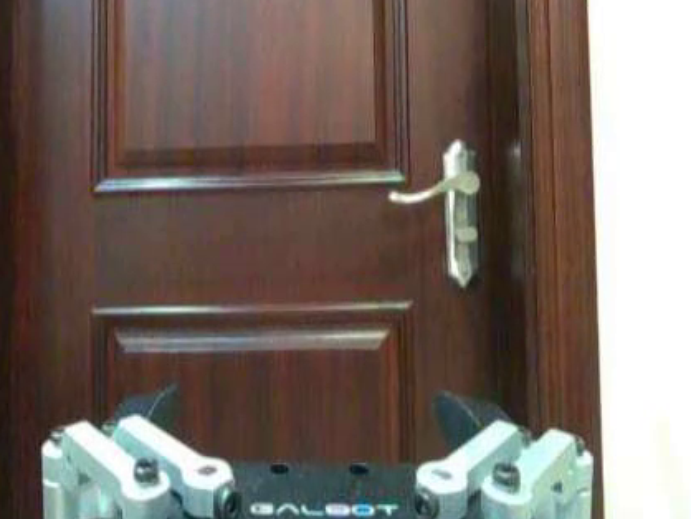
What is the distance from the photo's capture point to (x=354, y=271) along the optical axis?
75.1cm

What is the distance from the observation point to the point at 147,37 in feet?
2.395

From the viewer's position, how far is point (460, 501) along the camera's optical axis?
132mm

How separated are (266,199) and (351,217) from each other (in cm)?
11.9

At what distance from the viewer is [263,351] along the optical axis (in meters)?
0.740

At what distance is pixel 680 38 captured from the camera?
685 mm

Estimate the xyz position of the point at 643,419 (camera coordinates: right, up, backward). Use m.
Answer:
(0.343, -0.138, -0.676)

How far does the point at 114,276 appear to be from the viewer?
72.2cm

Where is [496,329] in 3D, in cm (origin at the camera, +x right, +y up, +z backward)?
(19.9, -6.9, -75.1)

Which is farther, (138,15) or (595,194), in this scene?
(138,15)

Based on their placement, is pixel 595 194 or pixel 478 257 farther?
pixel 478 257

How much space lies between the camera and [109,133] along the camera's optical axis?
72.3 centimetres

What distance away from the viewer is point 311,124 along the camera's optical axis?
29.48 inches

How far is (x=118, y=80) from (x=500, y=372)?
0.608 m

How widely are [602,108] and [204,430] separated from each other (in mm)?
594

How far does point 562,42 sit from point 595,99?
68 mm

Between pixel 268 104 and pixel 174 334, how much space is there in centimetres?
27.6

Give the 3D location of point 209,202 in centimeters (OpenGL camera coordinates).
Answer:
(-19.2, 6.1, -73.5)

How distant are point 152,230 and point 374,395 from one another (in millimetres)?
353

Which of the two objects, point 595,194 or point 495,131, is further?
point 495,131

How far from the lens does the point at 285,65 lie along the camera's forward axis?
29.40 inches
